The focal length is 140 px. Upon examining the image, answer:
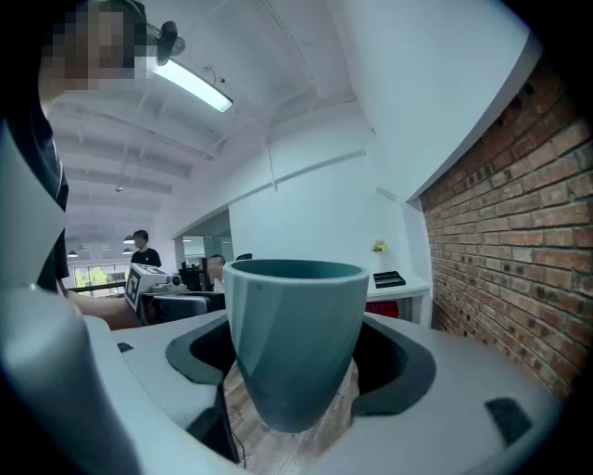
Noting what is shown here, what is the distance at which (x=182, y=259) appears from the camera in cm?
430.1

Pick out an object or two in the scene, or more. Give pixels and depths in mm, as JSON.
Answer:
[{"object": "cup", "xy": [295, 325], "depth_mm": 57}]

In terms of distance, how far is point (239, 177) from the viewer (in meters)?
2.059

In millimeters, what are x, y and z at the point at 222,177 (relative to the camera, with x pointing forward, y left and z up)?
(2253, 1351, 1119)

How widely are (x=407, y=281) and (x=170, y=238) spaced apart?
18.931ft

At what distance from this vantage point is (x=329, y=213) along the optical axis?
1.522m

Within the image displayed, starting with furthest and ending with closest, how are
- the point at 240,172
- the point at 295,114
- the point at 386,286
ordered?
1. the point at 240,172
2. the point at 295,114
3. the point at 386,286

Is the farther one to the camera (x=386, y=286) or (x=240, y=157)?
(x=240, y=157)

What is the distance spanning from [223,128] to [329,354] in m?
2.929

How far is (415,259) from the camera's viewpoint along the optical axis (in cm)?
103.5

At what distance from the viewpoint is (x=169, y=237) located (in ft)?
11.777

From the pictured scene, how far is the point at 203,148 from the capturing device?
2067 millimetres

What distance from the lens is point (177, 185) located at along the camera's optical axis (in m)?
3.279

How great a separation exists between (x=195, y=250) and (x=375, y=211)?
18.841 ft

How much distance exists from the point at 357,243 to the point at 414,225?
0.582m

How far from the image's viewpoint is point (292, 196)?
1717 millimetres

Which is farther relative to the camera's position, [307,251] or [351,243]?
[307,251]

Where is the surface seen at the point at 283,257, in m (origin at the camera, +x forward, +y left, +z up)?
(1.774, 0.180, -0.235)
